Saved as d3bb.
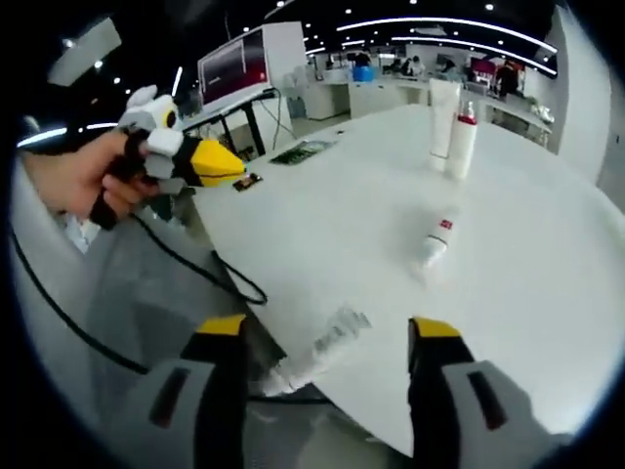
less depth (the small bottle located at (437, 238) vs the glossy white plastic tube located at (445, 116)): The small bottle.
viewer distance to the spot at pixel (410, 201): 12.1in.
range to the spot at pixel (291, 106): 151.1in.
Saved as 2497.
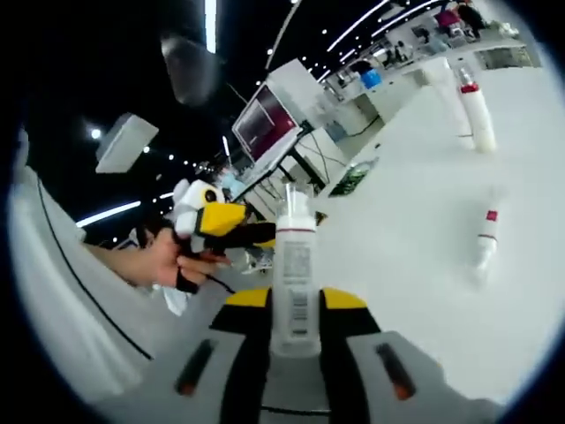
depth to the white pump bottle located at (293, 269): 3.9in.
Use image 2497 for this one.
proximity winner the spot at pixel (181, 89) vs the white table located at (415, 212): The white table located at (415, 212).
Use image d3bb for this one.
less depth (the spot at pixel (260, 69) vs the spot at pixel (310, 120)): The spot at pixel (260, 69).
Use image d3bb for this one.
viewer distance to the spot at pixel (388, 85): 85.5in.
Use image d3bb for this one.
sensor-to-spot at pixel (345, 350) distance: 6.5in.
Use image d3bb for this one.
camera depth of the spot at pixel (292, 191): 14.7in.
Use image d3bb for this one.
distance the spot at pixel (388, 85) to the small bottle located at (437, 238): 112.0in.
